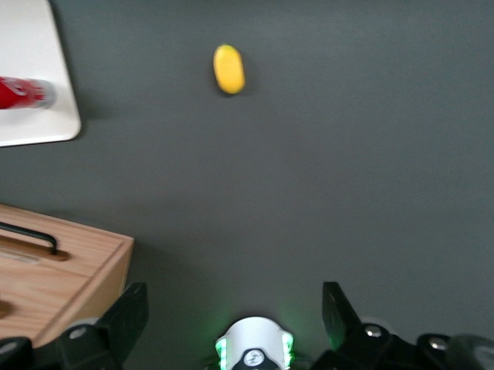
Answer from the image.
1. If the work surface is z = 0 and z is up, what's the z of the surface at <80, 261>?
It's 4.9 in up.
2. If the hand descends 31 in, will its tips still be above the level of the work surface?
No.
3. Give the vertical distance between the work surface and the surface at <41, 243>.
It's 4.3 in up.
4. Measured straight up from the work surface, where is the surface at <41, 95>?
Its height is 1.3 in.
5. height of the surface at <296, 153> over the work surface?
It's 0.0 in up.
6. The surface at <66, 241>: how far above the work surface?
Its height is 3.1 in.
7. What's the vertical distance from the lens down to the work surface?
The camera is at 23.6 in.
